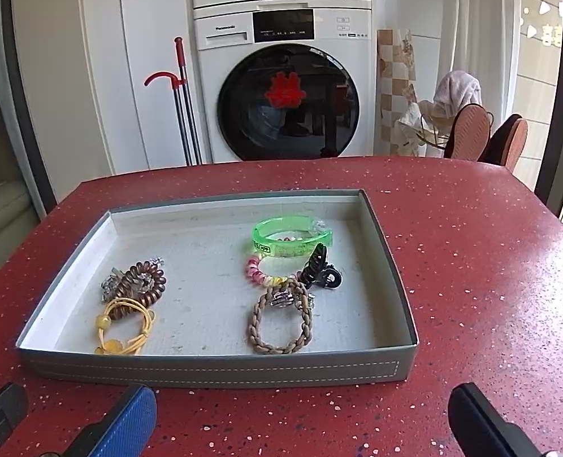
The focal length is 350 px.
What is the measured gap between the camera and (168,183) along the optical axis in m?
0.515

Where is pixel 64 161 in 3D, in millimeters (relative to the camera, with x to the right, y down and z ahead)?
(-703, -249, 966)

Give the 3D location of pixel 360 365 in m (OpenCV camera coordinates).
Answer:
(0.046, 0.080, 0.189)

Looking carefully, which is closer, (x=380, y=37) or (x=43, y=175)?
(x=43, y=175)

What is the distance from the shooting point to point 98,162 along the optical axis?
979mm

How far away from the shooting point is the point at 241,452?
0.550 ft

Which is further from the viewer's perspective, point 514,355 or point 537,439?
point 514,355

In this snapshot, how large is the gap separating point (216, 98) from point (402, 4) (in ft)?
2.649

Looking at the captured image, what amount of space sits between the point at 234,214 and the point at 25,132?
1.007 metres

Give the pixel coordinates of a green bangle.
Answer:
(291, 236)

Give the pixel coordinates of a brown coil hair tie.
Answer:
(144,280)

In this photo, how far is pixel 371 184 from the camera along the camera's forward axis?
454mm

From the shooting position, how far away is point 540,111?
4.236 feet

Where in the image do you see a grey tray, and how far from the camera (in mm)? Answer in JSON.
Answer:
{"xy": [215, 370], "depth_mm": 193}

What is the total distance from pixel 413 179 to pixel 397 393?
34.0 centimetres

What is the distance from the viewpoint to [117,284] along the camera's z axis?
0.296 m

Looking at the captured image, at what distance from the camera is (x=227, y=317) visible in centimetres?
25.7

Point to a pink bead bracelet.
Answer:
(263, 271)

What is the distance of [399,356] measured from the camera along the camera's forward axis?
185 millimetres

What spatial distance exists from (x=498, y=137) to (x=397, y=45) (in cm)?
57.0

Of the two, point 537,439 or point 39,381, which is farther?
point 39,381

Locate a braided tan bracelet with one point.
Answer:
[280,324]

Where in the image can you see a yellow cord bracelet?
(124,326)
